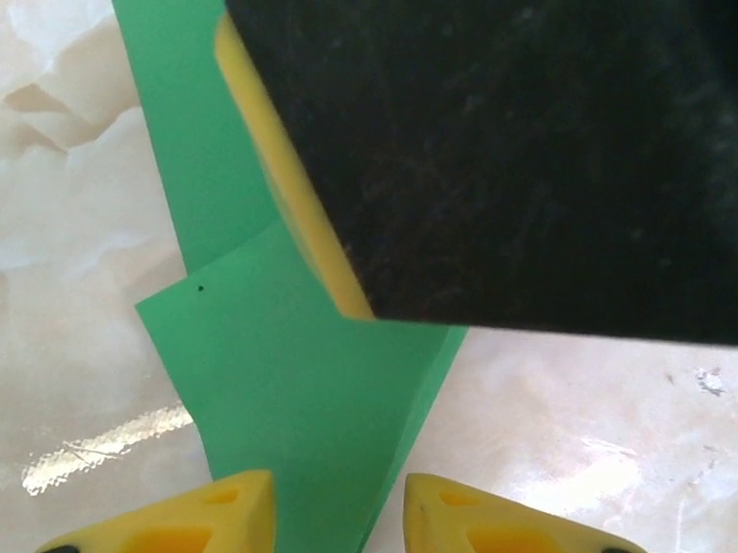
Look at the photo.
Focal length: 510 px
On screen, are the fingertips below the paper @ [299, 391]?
yes
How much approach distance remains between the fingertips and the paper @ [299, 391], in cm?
3.3
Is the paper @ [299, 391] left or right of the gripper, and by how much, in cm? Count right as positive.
-1.0
